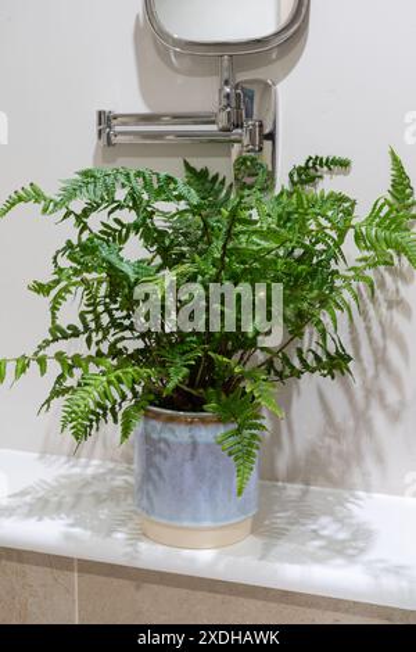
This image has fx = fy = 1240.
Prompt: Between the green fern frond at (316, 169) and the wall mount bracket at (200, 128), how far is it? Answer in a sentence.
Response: The straight-line distance between the wall mount bracket at (200, 128) and the green fern frond at (316, 169) is 0.5 feet.

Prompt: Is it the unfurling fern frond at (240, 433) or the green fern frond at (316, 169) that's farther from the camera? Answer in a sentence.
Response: When the unfurling fern frond at (240, 433) and the green fern frond at (316, 169) are compared by camera distance, the farther is the green fern frond.

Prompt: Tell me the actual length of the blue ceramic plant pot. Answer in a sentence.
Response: In the real world, the longest dimension of the blue ceramic plant pot is about 0.6 feet.

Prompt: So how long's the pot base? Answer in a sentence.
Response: In real life, the pot base is about 0.4 feet long.

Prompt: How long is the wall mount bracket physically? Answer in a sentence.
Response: Lengthwise, the wall mount bracket comes in at around 0.7 feet.

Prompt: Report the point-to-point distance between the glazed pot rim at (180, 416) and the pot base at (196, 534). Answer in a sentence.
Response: A straight line from the glazed pot rim at (180, 416) to the pot base at (196, 534) would be 0.5 feet long.

